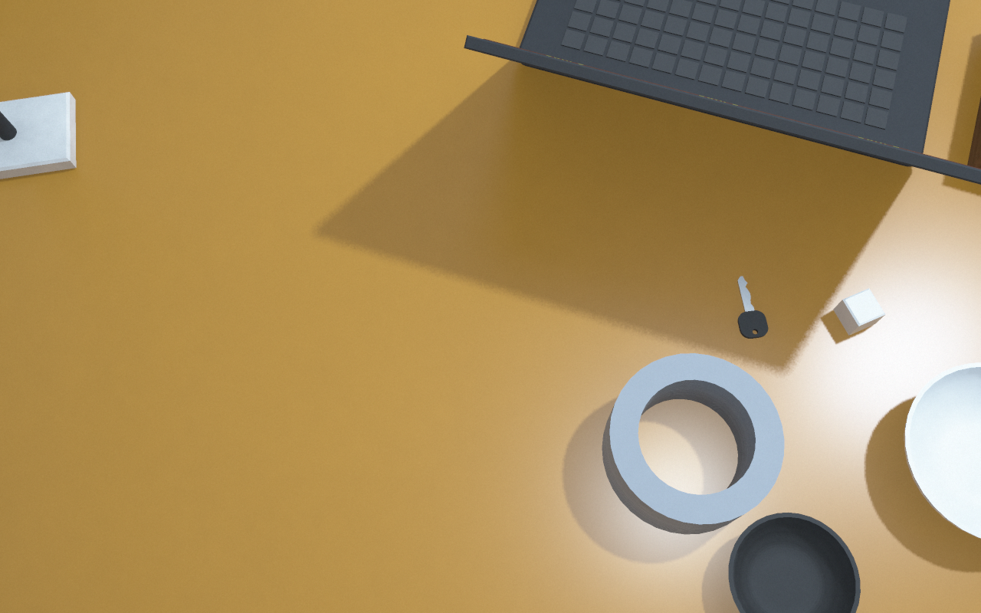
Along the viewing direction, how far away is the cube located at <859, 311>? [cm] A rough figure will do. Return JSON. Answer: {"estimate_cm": 67}
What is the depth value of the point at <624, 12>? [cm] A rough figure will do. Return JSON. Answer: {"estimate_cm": 77}
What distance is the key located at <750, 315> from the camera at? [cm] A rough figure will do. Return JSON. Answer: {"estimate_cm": 69}
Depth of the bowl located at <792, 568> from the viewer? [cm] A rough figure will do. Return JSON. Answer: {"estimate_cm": 62}
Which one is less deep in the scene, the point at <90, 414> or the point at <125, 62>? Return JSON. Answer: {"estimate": "point at <90, 414>"}
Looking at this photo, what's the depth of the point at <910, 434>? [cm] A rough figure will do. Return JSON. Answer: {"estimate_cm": 63}
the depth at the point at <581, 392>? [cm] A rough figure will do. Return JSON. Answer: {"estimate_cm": 67}
